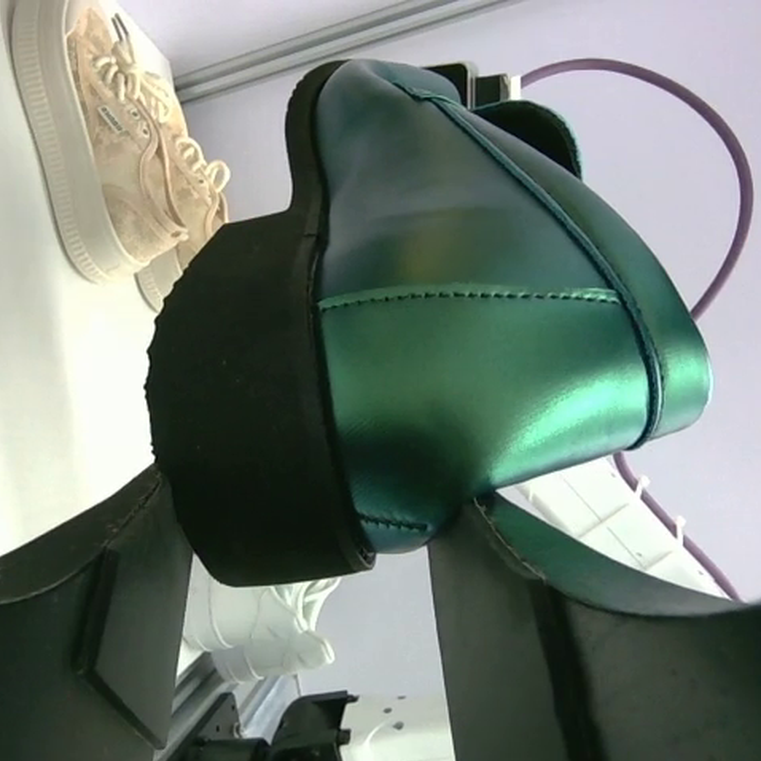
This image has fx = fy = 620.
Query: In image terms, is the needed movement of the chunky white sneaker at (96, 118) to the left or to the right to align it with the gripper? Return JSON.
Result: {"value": "right"}
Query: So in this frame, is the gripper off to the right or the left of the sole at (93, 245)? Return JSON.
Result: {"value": "right"}
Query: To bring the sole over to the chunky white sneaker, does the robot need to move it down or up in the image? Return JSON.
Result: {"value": "up"}
